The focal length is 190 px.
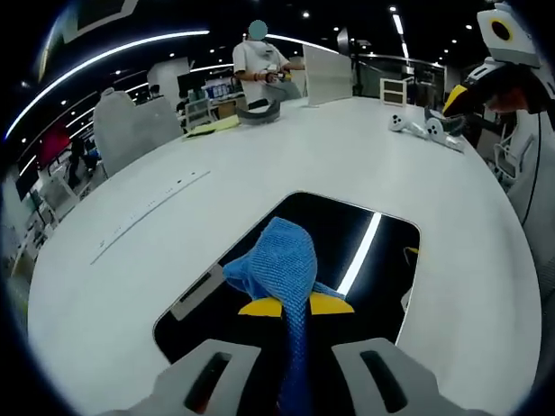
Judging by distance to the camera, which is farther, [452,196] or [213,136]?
[213,136]

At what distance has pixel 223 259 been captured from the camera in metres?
0.168

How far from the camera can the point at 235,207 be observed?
244 millimetres

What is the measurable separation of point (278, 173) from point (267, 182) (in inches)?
1.18

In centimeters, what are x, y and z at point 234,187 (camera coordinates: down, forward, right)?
(-3.1, 28.6, -6.6)

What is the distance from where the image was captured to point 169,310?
128mm

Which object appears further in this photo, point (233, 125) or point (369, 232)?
point (233, 125)

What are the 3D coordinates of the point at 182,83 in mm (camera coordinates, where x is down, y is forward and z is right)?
(-2613, 3007, -2055)

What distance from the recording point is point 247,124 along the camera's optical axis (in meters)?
0.666

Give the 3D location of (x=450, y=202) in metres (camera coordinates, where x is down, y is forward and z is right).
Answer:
(-0.010, 0.181, 0.238)

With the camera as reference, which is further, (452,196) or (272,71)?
(272,71)

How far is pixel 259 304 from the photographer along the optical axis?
3.59 inches

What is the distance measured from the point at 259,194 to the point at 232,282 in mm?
138

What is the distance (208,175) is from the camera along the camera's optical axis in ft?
1.129

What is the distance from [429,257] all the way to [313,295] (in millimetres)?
127

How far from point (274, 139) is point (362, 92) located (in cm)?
176.2

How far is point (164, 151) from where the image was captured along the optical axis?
2.102 feet

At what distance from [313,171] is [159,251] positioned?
0.816 ft

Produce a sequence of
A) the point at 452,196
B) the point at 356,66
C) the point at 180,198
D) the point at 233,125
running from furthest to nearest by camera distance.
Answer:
the point at 356,66 > the point at 233,125 > the point at 180,198 > the point at 452,196

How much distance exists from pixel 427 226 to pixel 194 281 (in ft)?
0.812

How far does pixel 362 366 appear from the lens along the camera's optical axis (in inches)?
1.59

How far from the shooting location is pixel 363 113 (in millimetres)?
663

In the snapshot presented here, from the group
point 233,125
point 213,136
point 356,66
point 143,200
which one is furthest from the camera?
point 356,66
